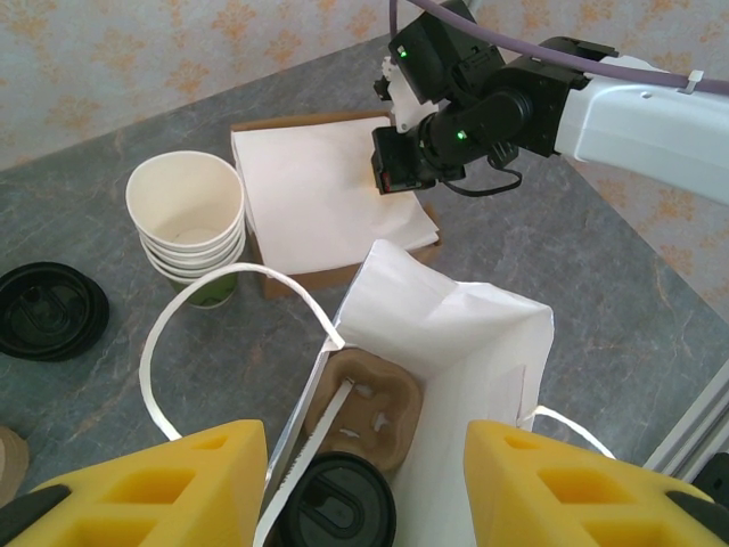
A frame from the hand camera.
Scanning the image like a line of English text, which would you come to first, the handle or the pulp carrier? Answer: the handle
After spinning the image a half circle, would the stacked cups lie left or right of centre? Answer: right
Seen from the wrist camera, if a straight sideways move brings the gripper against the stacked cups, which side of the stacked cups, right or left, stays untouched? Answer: left
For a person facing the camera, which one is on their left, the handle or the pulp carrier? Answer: the pulp carrier
